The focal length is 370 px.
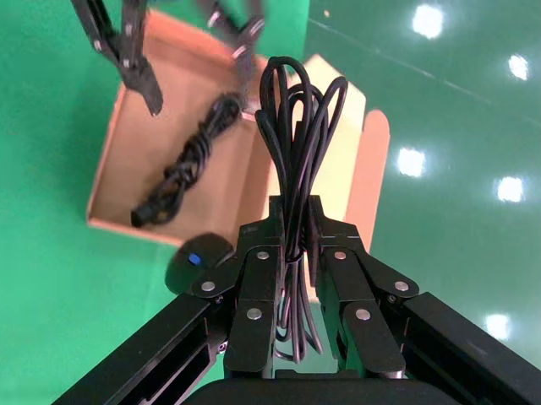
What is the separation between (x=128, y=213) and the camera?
42.0 centimetres

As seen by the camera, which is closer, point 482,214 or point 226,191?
point 226,191

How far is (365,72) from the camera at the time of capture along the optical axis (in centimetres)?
59.2

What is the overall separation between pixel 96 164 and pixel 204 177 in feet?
0.405

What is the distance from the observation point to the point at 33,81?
0.393 metres

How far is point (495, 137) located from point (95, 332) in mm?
778

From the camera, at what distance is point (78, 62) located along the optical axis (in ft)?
1.353

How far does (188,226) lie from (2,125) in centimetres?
21.8

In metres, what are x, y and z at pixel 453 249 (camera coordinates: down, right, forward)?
(0.086, 0.335, 0.669)

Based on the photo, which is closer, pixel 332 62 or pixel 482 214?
pixel 332 62

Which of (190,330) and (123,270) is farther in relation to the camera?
(123,270)

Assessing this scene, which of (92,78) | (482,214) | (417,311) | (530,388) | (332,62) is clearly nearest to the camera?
(530,388)

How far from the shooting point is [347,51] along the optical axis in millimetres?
578

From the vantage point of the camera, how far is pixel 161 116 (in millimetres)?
441

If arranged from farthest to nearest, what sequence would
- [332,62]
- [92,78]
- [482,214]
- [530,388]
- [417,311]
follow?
[482,214] > [332,62] > [92,78] > [417,311] > [530,388]

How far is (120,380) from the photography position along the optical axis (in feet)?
0.239

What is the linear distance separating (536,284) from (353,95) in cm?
61.4

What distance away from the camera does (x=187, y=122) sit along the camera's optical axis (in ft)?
1.489

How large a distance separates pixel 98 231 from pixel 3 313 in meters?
0.117

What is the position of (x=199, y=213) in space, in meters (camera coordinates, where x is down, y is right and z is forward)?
(0.013, -0.087, 0.458)

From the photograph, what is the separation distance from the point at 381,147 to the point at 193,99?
0.307m

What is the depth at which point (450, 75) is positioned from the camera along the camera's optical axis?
683mm

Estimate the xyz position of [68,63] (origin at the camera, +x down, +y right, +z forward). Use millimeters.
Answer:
(-154, -223, 408)
